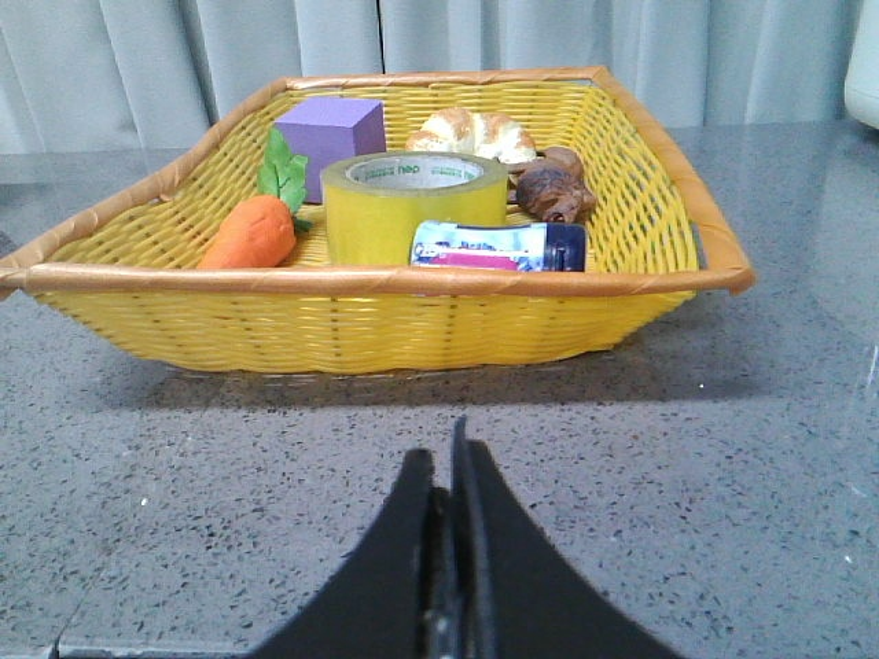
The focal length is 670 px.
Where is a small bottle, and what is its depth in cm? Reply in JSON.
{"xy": [496, 246], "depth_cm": 30.0}
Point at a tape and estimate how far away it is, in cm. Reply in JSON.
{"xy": [414, 206], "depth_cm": 35.5}
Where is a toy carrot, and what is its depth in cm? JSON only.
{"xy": [250, 232], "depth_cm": 37.7}
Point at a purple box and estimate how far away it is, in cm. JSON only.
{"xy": [331, 135], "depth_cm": 46.6}
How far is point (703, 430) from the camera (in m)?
0.26
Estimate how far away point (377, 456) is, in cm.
25.5
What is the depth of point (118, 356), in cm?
33.6
